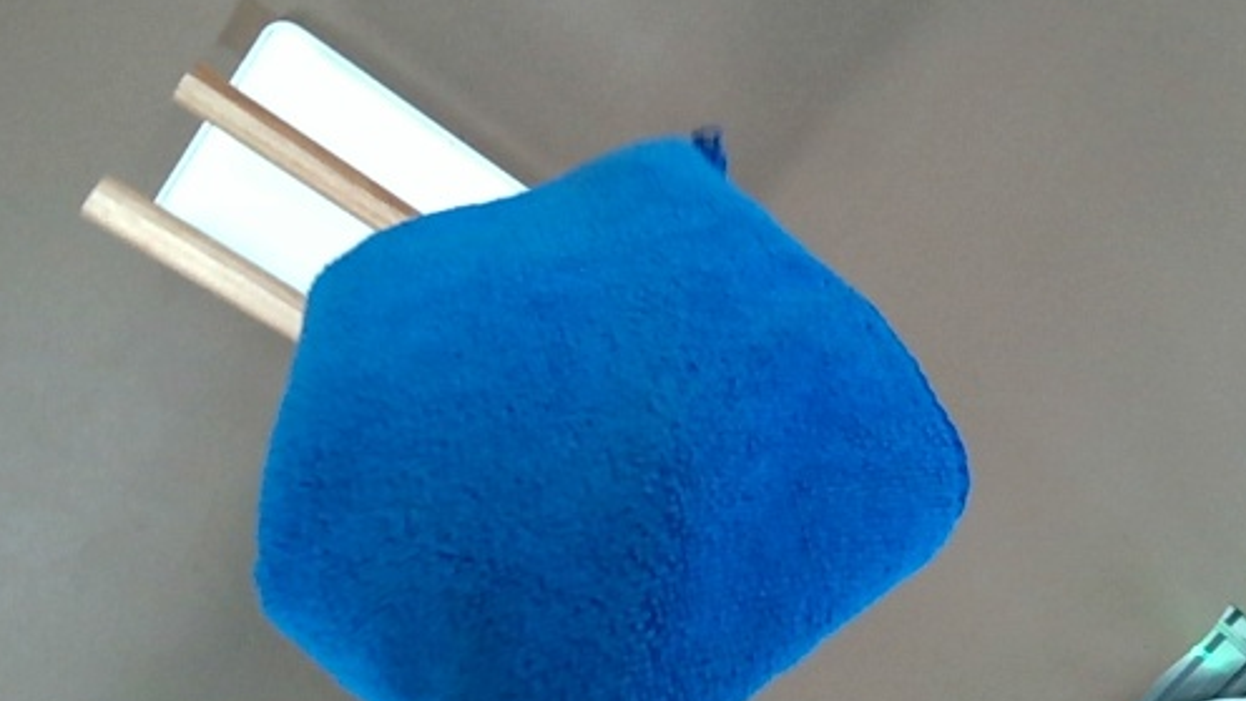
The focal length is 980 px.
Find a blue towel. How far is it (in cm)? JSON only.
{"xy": [601, 448], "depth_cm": 14.5}
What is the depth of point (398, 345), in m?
0.16
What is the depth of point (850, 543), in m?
0.15
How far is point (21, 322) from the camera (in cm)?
42.1
